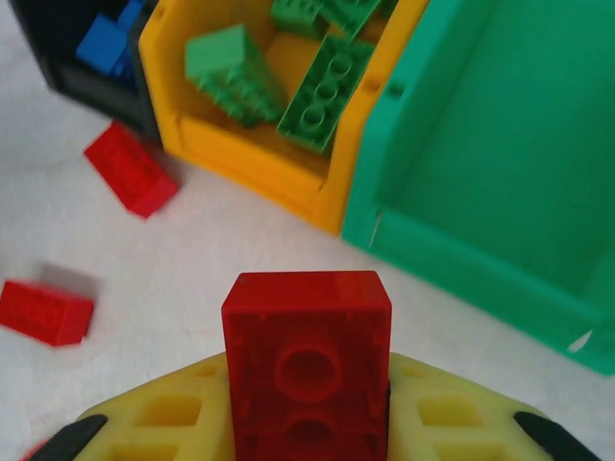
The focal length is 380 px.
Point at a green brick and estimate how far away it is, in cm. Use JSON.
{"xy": [308, 124], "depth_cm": 21.0}
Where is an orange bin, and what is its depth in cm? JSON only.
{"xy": [306, 181], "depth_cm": 17.9}
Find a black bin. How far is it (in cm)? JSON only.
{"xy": [54, 24], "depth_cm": 24.6}
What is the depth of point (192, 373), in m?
0.079
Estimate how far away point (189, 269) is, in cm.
24.5
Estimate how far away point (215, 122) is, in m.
0.236
